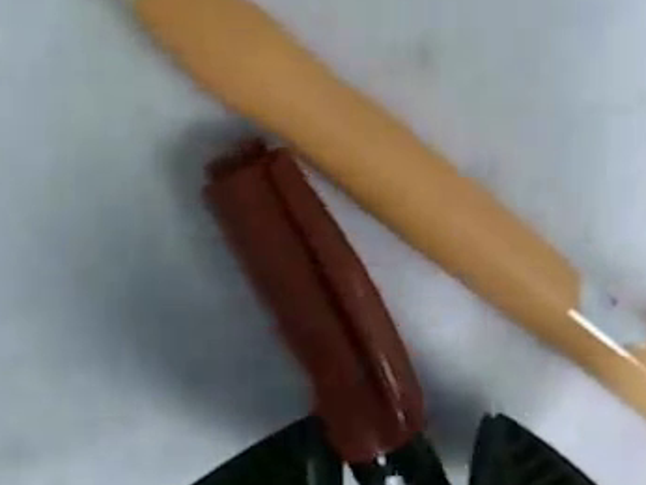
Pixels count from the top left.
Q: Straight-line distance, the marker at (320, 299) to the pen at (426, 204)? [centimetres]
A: 2.0cm
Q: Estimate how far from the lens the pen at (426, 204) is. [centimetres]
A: 11.9cm
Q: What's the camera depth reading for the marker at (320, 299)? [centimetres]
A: 12.0cm
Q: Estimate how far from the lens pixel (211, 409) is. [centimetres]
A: 13.4cm
